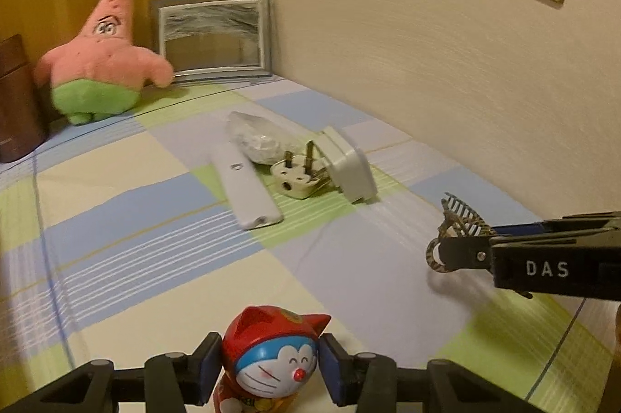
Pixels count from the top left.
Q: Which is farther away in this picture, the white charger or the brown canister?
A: the brown canister
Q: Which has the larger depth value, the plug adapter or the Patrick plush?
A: the Patrick plush
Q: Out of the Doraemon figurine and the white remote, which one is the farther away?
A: the white remote
